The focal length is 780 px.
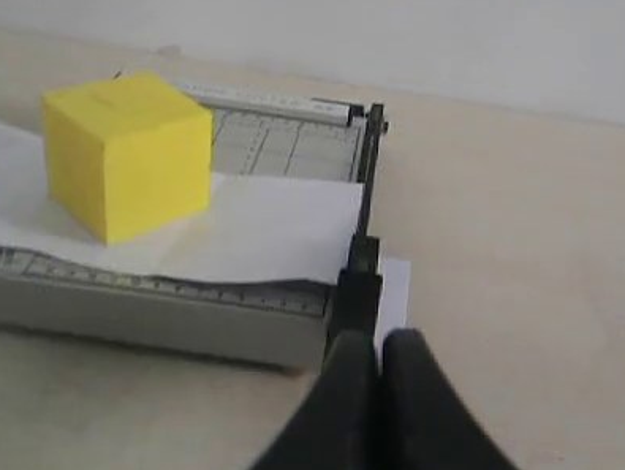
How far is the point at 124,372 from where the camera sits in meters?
0.393

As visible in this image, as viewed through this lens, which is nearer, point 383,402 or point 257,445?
point 383,402

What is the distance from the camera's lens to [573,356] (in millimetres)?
426

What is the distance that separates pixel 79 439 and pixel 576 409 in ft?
0.774

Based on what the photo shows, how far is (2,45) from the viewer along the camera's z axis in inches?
27.06

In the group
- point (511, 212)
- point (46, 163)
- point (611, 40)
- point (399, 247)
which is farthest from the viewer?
point (611, 40)

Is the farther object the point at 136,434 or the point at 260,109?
the point at 260,109

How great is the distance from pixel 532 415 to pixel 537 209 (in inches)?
7.67

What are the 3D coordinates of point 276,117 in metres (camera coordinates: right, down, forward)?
(-0.026, -0.082, 0.545)

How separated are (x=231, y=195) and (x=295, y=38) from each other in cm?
26.4

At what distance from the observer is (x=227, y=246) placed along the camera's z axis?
419mm

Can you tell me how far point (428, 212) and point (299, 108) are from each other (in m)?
0.116

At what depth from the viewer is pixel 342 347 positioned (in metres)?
0.112

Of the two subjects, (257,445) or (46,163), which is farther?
(46,163)

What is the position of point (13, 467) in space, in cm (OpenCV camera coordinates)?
(-12.2, 9.4, 34.6)

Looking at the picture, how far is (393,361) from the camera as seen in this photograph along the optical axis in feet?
0.349

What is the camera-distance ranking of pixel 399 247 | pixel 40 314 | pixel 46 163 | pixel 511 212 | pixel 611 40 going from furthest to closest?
pixel 611 40, pixel 511 212, pixel 399 247, pixel 46 163, pixel 40 314

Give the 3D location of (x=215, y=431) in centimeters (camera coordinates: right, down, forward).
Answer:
(-4.3, 8.8, 36.9)

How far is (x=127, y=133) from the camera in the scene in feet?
1.271

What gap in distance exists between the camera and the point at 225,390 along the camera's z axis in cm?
38.8

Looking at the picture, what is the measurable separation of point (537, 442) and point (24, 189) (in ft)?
0.987

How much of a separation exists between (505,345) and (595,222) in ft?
0.522

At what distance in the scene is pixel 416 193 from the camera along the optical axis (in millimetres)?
549
